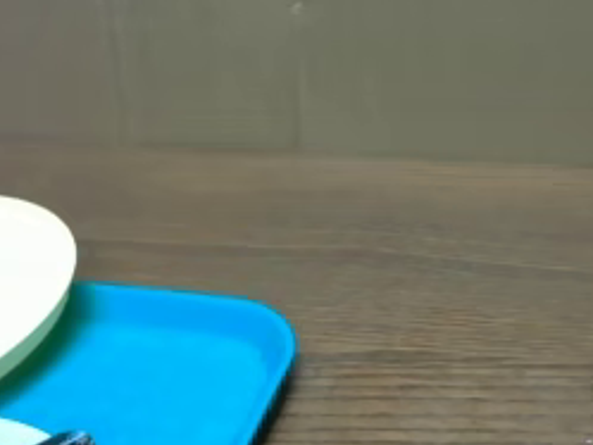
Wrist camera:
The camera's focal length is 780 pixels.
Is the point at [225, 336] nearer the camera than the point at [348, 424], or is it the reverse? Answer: the point at [348, 424]
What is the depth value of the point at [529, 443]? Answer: 333 millimeters
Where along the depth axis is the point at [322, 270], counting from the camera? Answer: 480 millimeters
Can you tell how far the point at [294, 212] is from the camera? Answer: 551 millimeters
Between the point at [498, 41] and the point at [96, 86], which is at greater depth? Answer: the point at [96, 86]
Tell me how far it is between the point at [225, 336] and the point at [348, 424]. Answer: 94 millimeters
